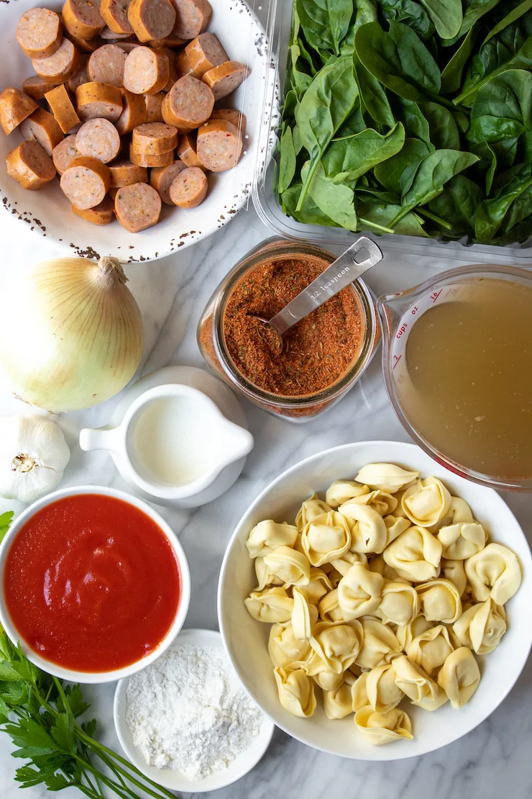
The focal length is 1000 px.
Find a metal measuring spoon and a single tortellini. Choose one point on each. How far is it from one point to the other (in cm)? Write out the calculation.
Metal measuring spoon: at (323, 289), depth ≈ 46.0 cm
Single tortellini: at (386, 476), depth ≈ 48.7 cm
Offset across the image ≈ 9.4 cm
Depth offset = 48.7 - 46.0 = 2.7 cm
Straight-line distance = sqrt(offset across the image^2 + depth offset^2) = sqrt(9.4^2 + 2.7^2) = 9.8 cm
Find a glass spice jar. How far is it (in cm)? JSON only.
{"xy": [225, 335], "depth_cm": 47.8}
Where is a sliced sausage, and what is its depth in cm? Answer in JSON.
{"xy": [187, 104], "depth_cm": 47.5}
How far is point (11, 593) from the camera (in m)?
0.487
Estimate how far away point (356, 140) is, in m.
0.428
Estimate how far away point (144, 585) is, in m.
0.487
